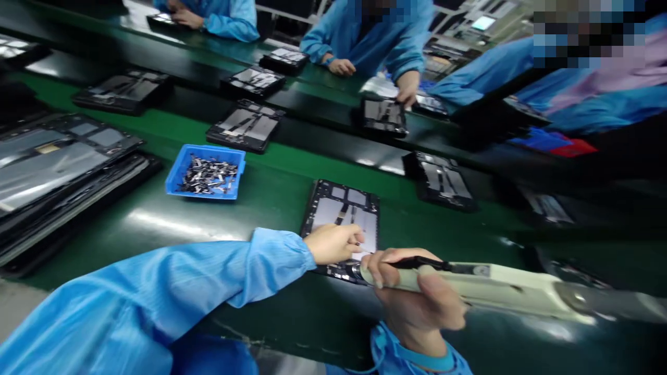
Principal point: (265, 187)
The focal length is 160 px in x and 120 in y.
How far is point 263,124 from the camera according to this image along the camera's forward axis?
0.472 m

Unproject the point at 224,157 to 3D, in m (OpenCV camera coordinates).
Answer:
(-0.089, -0.086, 0.358)

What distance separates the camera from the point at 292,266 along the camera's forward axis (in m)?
0.213

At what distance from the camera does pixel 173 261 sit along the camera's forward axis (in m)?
0.193

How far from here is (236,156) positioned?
351mm

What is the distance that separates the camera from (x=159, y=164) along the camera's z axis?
331 mm

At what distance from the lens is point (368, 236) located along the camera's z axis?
1.067 ft

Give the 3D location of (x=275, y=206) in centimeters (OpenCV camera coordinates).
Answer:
(2.2, 5.3, 35.5)

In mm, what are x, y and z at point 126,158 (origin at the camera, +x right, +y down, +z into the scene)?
(-243, -67, 287)

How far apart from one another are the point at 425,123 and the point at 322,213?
2.901 feet

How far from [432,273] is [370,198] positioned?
0.273m

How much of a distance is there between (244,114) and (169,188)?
363 millimetres

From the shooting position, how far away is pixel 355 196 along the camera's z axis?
14.77 inches

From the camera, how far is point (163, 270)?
0.184 m

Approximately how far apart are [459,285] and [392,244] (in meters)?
0.268

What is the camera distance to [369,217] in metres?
0.349

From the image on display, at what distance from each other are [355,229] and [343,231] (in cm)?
2.7

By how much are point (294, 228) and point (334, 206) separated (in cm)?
10.6
